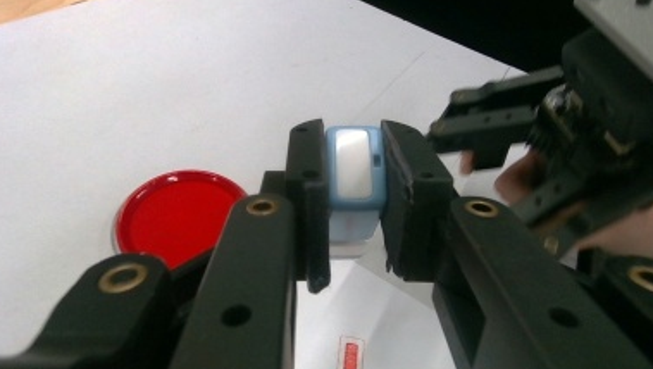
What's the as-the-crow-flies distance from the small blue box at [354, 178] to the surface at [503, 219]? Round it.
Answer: 4cm.
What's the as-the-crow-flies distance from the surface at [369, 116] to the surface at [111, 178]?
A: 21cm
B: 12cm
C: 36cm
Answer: A
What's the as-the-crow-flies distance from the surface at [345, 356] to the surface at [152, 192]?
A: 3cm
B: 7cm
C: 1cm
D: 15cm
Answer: D
